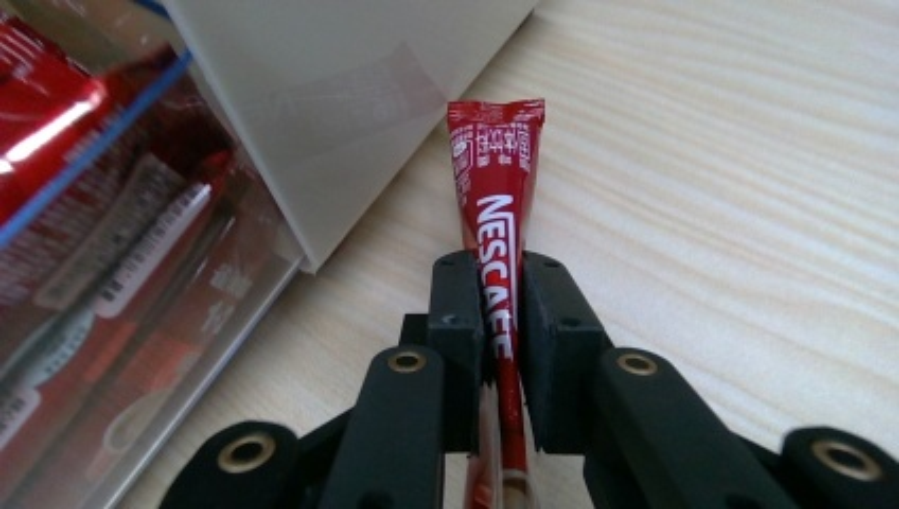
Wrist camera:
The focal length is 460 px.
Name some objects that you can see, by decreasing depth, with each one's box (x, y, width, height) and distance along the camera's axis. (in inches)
- white box: [165, 0, 371, 271]; 3.3 in
- clear plastic box: [0, 2, 301, 505]; 2.8 in

